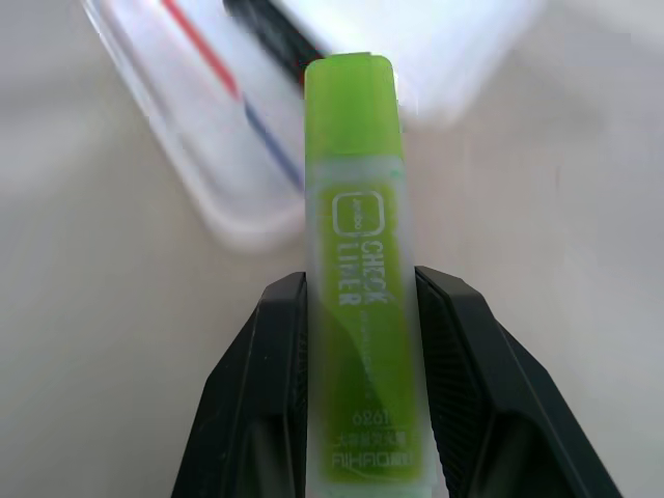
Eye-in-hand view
Input: Can you measure point (294, 448) to point (283, 283)? I need it in centimetres. Roughly is fine.
Output: 3 cm
Input: Can you measure point (316, 78) to point (365, 174)? I need it in centimetres. Roughly is fine.
Output: 3 cm
Input: Can you measure the green highlighter near (358, 248) to point (243, 331)? I need it in centimetres. Roughly is fine.
Output: 3 cm
Input: Can you measure point (387, 141) to point (415, 445)? I need it in centimetres. Roughly is fine.
Output: 6 cm
Input: What distance separates point (365, 174) from the camera? I need it in centimetres. Roughly is fine.
Output: 9 cm
Input: Give me the depth of the green highlighter near (358, 248). I need it in centimetres. Roughly is fine.
Output: 8 cm
